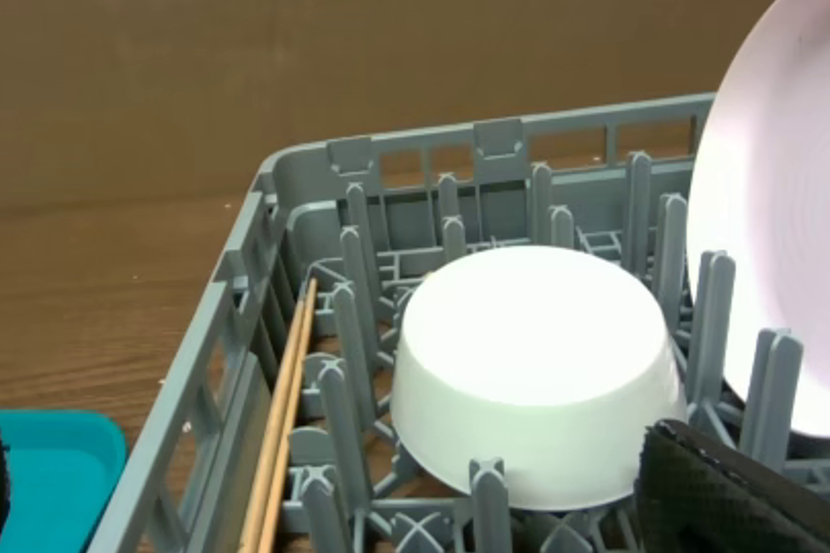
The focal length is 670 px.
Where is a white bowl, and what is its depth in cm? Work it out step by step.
Location: (537, 379)
Edge pixels: (394, 377), (677, 377)
Span in the image = 677 - 394 = 283 px
Real span ≈ 10.2 cm
Depth = focal length * real span / span in the image = 670 * 10.2 / 283 = 24.1 cm
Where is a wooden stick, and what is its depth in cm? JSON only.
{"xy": [251, 533], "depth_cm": 26.8}
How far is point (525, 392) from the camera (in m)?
0.22
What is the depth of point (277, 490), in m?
0.29
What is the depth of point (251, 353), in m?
0.34
